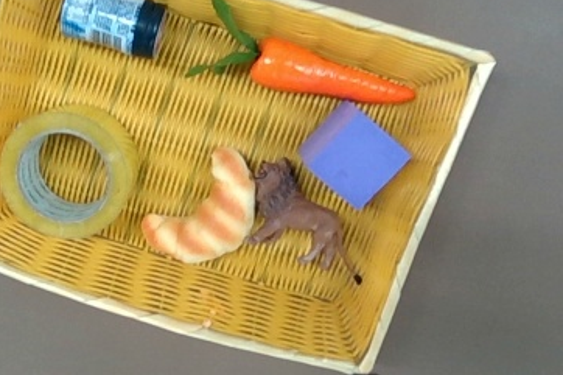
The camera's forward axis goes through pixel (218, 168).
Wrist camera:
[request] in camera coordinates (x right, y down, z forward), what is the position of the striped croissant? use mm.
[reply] (-16, 60, 532)
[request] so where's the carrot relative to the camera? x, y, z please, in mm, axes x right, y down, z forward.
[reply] (52, -84, 494)
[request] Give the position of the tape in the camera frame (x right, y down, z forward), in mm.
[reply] (-155, 35, 520)
